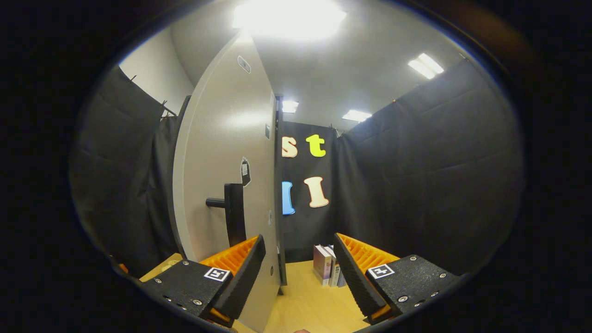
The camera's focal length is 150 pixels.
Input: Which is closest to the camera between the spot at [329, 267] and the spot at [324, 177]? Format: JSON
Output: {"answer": "spot at [329, 267]"}
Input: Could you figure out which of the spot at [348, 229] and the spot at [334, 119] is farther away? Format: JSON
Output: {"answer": "spot at [334, 119]"}
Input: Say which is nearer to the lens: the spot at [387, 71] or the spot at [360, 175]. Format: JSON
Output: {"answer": "spot at [360, 175]"}
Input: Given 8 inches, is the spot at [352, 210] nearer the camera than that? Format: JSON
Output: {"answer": false}
